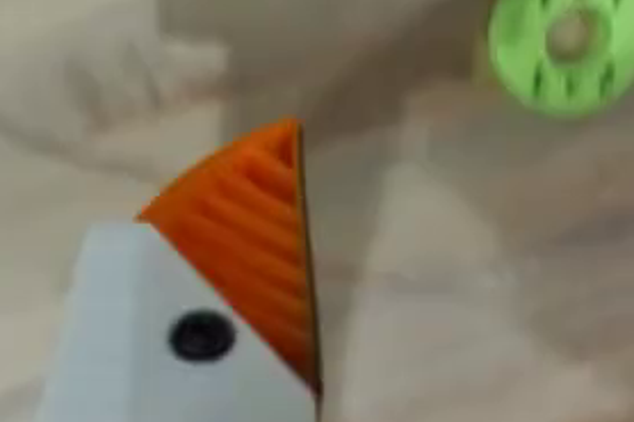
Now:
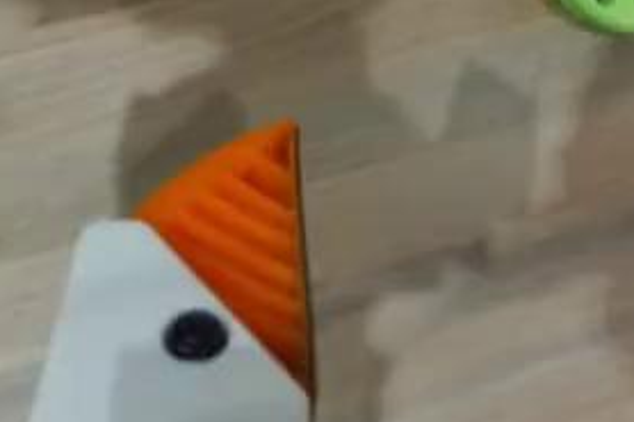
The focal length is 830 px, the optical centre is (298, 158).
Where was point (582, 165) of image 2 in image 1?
[525, 213]
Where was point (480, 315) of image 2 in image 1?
[444, 329]
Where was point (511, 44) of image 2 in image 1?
[467, 123]
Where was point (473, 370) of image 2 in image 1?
[439, 369]
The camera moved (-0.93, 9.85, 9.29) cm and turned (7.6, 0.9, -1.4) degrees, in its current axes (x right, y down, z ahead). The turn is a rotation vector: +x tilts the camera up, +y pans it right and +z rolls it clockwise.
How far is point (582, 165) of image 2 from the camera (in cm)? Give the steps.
Same point in image 1: (525, 213)
Lens distortion: small
Without the rotation = (525, 213) rotated by (-7.6, -0.9, 1.4) degrees = (512, 330)
Parallax in y = 330 - 165 = 165 px
Pixels from centre = 330 - 158 = 172 px
Depth = (focal length * move down - pixels from centre * move ahead) / parallax = (830 * 9.85 - 172 * 9.29) / 165 = (8175.5 - 1597.88) / 165 = 6577.62 / 165 = 39.9 cm
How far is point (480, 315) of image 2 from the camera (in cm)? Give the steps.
Same point in image 1: (444, 329)
Lens distortion: small
Without the rotation = (444, 329) rotated by (-7.6, -0.9, 1.4) degrees = (430, 451)
Parallax in y = 451 - 315 = 136 px
Pixels from centre = 451 - 158 = 293 px
Depth = (focal length * move down - pixels from centre * move ahead) / parallax = (830 * 9.85 - 293 * 9.29) / 136 = (8175.5 - 2721.97) / 136 = 5453.53 / 136 = 40.1 cm
